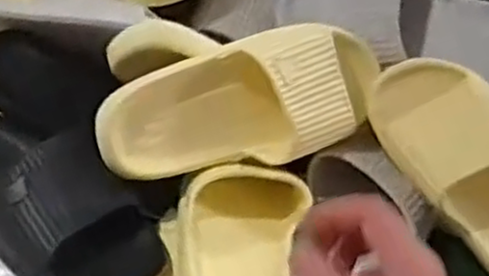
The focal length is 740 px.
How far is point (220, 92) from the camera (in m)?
0.59
